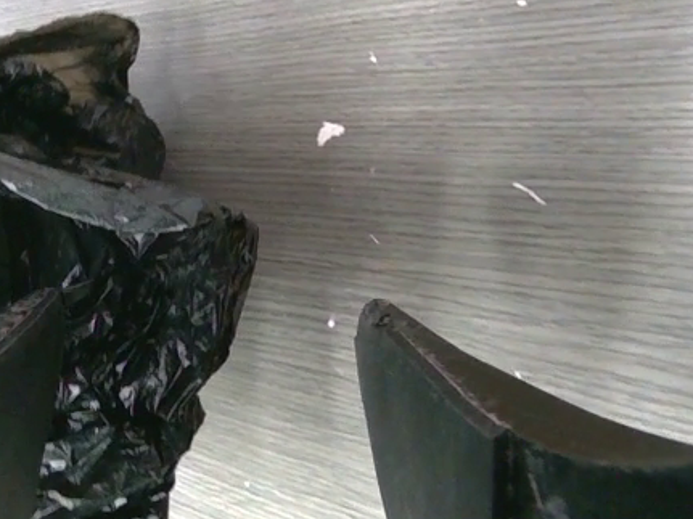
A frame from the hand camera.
### Tell me: the spot at pixel x=549, y=82 or the spot at pixel x=132, y=423, which is nearer the camera? Answer in a sentence.
In the comparison between the spot at pixel x=549, y=82 and the spot at pixel x=132, y=423, the closer to the camera is the spot at pixel x=132, y=423.

### Tell me: the spot at pixel x=362, y=497 or the spot at pixel x=653, y=150, which is nearer the camera? Answer in a sentence.
In the comparison between the spot at pixel x=362, y=497 and the spot at pixel x=653, y=150, the closer to the camera is the spot at pixel x=653, y=150.

### Tell me: the spot at pixel x=100, y=335 or the spot at pixel x=545, y=167, which is nearer the camera? Answer in a sentence.
In the comparison between the spot at pixel x=100, y=335 and the spot at pixel x=545, y=167, the closer to the camera is the spot at pixel x=100, y=335.

### How much distance separates the camera from the spot at pixel x=243, y=421? Answer in a sentence.
The spot at pixel x=243, y=421 sits 26.3 centimeters from the camera.

### Compute the norm of the vector from the spot at pixel x=132, y=423 to the spot at pixel x=362, y=497. Answer in a sentence.
The real-world distance between the spot at pixel x=132, y=423 and the spot at pixel x=362, y=497 is approximately 11.2 centimeters.

### Q: distance between the spot at pixel x=653, y=150 and the spot at pixel x=545, y=167? Answer in a sentence.
In the real scene, the spot at pixel x=653, y=150 and the spot at pixel x=545, y=167 are separated by 2.5 centimeters, point to point.

